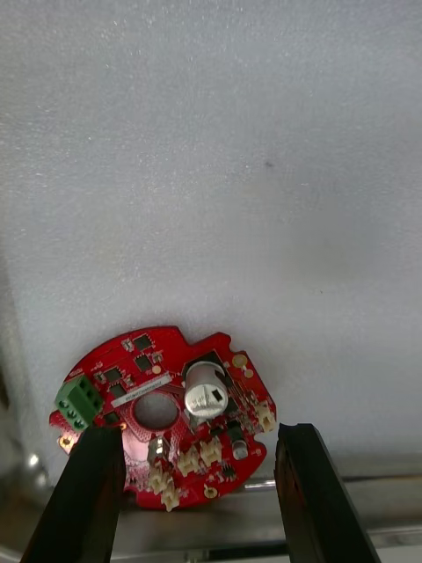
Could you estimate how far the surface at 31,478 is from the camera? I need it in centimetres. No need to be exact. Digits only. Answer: 16
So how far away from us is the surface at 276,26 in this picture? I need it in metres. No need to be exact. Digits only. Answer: 0.11
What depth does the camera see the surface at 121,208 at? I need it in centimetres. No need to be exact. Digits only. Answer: 12
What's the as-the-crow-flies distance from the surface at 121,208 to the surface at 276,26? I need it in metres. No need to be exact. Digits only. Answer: 0.08
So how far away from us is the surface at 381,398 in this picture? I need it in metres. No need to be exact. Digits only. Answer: 0.16
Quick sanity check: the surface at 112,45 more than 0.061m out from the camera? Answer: yes
